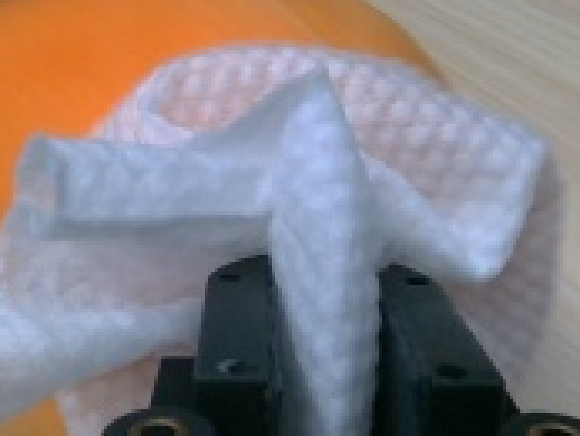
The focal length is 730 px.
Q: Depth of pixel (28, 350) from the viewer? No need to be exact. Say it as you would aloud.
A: Ten centimetres
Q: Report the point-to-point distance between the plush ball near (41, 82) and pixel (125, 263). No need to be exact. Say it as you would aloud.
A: Four centimetres
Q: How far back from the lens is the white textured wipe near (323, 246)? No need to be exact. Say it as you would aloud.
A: Nine centimetres
